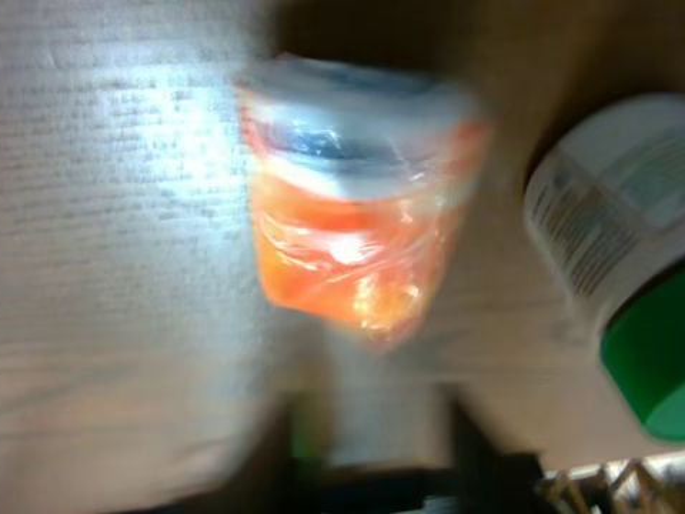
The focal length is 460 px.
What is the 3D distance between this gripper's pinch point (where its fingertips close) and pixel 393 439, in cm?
24.1

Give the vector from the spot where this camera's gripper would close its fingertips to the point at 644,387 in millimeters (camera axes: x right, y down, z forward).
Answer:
(68, -3, 12)

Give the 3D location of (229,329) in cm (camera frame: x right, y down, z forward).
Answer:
(-4.9, 3.1, 20.3)

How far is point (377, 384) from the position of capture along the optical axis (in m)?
0.257

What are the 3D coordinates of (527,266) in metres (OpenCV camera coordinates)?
(0.079, 0.004, 0.195)

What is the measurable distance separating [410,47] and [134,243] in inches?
4.35

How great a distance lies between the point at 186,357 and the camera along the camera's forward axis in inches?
8.51

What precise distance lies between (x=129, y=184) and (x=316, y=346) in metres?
0.114

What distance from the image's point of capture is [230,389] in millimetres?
242

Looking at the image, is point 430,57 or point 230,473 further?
point 230,473

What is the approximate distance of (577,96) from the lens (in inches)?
5.44

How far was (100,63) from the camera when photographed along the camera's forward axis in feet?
0.384

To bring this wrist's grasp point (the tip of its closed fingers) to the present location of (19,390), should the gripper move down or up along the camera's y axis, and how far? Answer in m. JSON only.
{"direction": "down", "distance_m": 0.027}

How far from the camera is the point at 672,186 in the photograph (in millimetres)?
114

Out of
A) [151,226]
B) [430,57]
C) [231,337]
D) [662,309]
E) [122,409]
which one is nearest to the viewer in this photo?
[662,309]

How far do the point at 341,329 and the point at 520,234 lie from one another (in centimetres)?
8.8

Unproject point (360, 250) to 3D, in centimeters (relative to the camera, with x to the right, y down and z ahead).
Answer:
(0.4, -0.2, 11.1)

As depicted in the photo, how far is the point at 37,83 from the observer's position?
11.9 centimetres

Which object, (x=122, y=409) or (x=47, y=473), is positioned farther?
(x=47, y=473)

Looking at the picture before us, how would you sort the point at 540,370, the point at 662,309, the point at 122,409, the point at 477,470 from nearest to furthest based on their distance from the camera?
the point at 477,470, the point at 662,309, the point at 122,409, the point at 540,370

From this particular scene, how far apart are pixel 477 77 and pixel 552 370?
0.205 m

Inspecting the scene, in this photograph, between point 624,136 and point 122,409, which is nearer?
point 624,136

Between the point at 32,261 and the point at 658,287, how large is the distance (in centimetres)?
19.0

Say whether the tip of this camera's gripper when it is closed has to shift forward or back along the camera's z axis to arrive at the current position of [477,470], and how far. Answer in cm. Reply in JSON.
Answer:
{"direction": "back", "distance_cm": 3.4}

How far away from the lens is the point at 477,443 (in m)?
0.068

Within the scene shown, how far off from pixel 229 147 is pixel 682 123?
0.132m

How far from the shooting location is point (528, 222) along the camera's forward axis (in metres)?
0.163
